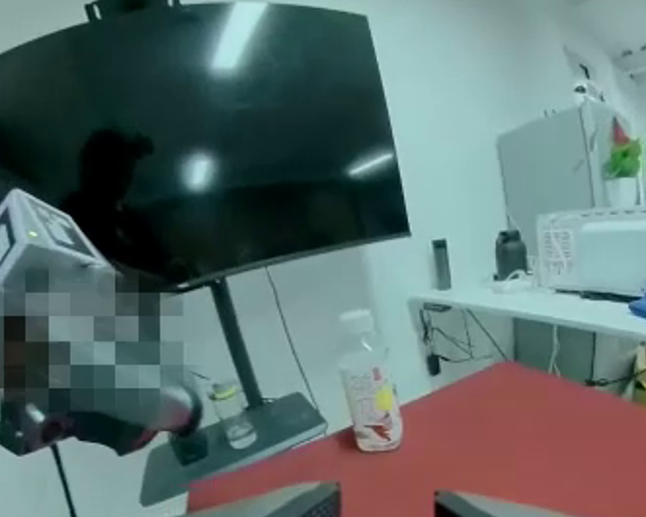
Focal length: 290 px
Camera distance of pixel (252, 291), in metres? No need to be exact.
I'd estimate 1.10 metres.
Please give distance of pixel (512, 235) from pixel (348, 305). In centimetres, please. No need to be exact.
About 74 centimetres apart.
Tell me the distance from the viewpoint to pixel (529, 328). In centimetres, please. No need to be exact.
Roughly 130 centimetres from the viewpoint.
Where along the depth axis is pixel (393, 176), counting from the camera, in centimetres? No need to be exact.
I'd say 84 centimetres.
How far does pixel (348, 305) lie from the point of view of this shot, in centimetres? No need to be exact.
Somewhere near 119 centimetres.
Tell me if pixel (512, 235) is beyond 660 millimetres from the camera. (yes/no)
Yes.
